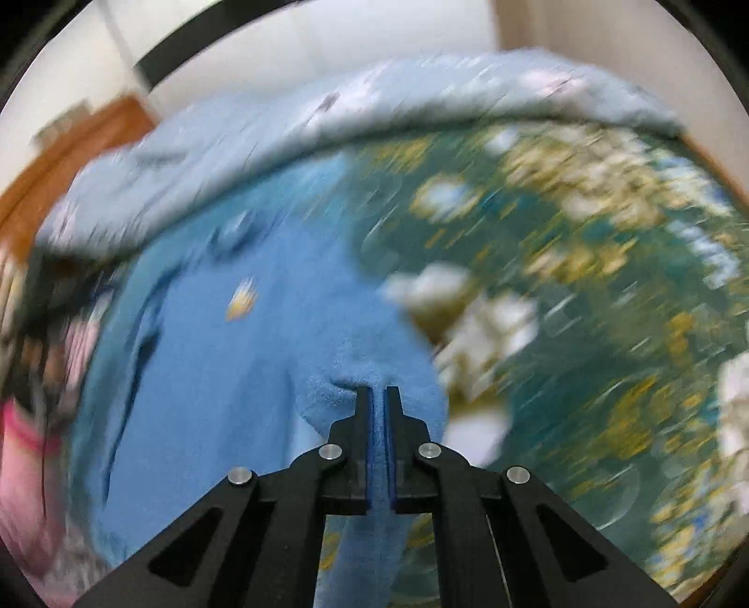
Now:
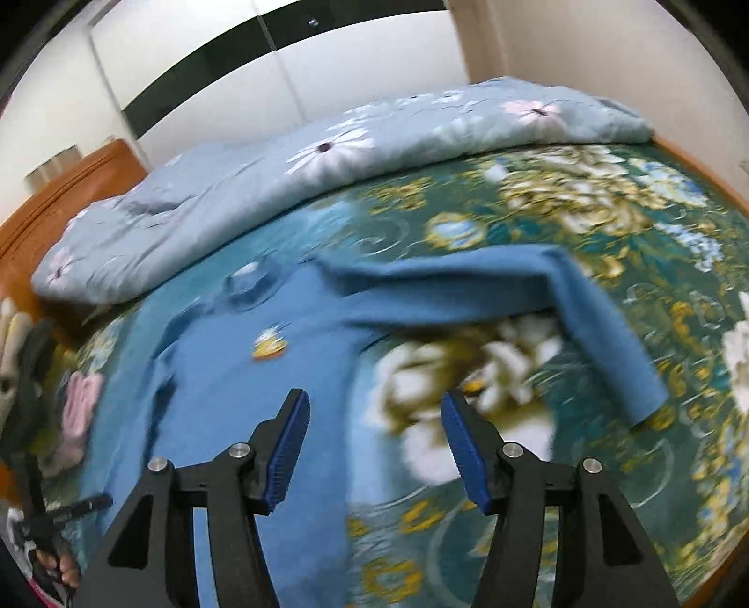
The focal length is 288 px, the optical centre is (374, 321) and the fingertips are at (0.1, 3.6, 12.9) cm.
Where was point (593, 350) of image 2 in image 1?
[571, 348]
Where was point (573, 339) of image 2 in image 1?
[550, 332]
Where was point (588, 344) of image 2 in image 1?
[566, 341]
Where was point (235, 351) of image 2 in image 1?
[212, 307]
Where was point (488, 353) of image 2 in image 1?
[454, 331]
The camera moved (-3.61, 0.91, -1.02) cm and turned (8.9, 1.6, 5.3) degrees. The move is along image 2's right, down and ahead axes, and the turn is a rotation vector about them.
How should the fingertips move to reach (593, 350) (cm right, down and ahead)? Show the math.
Same point in image 1: (571, 348)
Lens distortion: too large to triangulate
Estimated depth ≈ 16.6 cm
Right of the camera ≈ 16.3 cm
Down from the camera ≈ 2.1 cm
Offset = (right, down, depth) − fingertips = (16.3, 2.1, 16.6) − (0.1, 3.6, 12.9) = (16.2, -1.5, 3.7) cm
If I closed now, would that point be between the fingertips? no
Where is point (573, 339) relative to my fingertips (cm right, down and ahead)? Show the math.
Same point in image 1: (550, 332)
Lens distortion: too large to triangulate
Estimated depth ≈ 19.3 cm
Right of the camera ≈ 16.2 cm
Down from the camera ≈ 1.5 cm
Offset = (right, down, depth) − fingertips = (16.2, 1.5, 19.3) − (0.1, 3.6, 12.9) = (16.1, -2.1, 6.4) cm
If I closed now, would that point be between the fingertips? no
